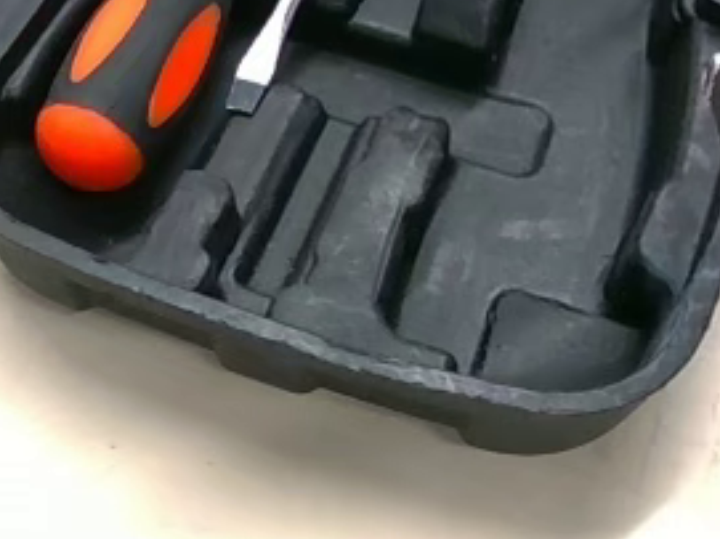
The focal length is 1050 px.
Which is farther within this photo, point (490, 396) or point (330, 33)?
point (330, 33)

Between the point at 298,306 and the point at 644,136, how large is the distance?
0.289 feet

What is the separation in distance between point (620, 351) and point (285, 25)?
98 millimetres

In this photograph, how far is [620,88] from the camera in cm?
23.3

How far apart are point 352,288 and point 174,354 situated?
43mm

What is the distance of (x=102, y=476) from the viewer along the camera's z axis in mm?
194

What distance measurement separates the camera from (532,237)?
0.21 metres

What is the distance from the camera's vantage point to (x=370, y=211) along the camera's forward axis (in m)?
0.20

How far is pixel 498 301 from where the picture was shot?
0.669 ft

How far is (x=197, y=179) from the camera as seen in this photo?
0.644 ft

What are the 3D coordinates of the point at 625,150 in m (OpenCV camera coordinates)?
(0.056, -0.026, 0.225)

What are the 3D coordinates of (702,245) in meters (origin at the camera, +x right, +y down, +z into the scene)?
(0.060, -0.005, 0.188)

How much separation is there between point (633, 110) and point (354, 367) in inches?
3.85

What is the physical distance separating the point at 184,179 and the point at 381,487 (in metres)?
0.07

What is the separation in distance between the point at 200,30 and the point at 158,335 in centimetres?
6.3

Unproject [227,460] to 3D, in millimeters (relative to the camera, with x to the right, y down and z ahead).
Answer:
(-25, 35, 197)

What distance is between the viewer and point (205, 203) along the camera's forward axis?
19.4 centimetres

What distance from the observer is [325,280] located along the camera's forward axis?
18.9cm

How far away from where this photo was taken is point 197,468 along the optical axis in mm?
196
